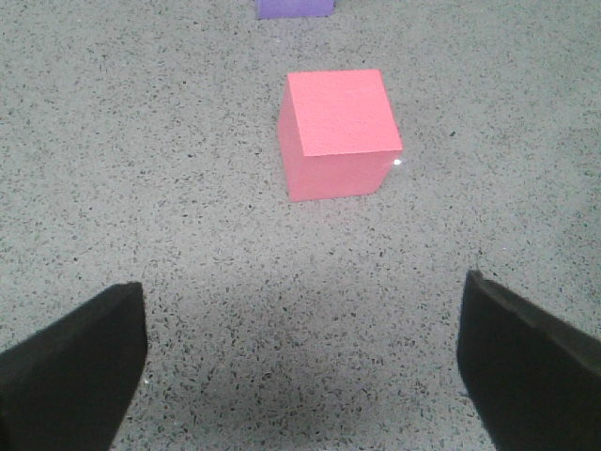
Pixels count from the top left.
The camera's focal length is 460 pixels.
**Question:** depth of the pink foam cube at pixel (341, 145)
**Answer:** 10.2 in

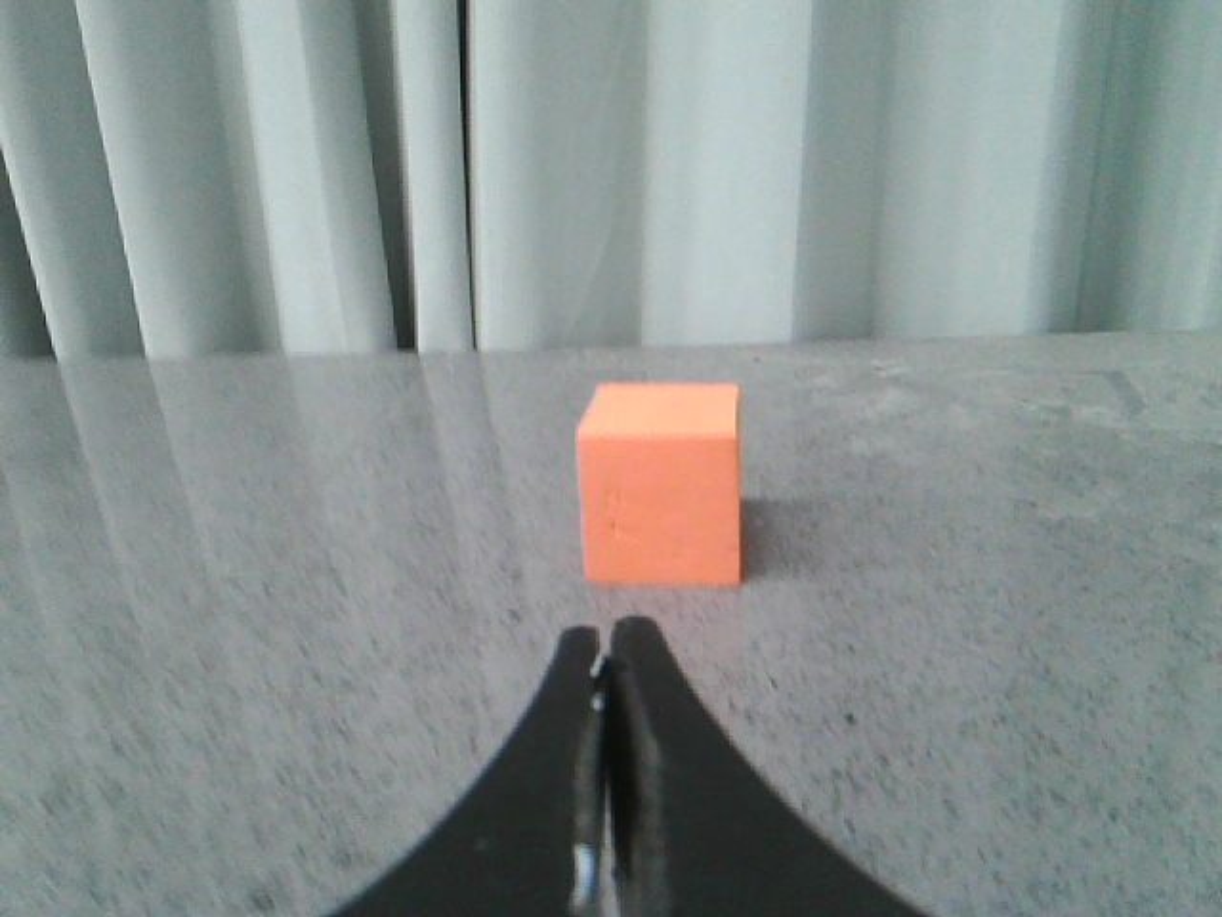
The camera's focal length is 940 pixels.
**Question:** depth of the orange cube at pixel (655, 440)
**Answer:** 13.5 in

